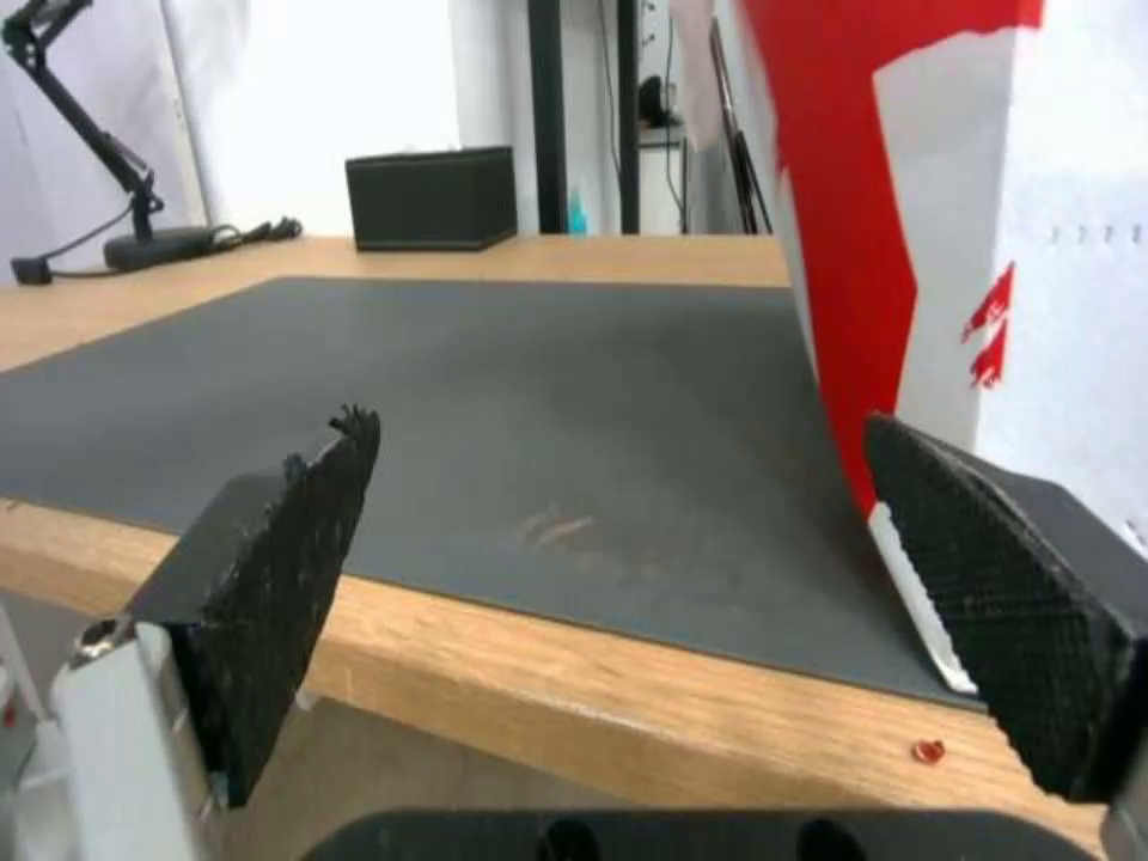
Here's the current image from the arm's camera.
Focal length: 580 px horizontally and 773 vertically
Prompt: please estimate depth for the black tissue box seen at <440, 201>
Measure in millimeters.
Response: 769 mm

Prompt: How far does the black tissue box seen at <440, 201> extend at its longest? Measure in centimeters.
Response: 22.7 cm

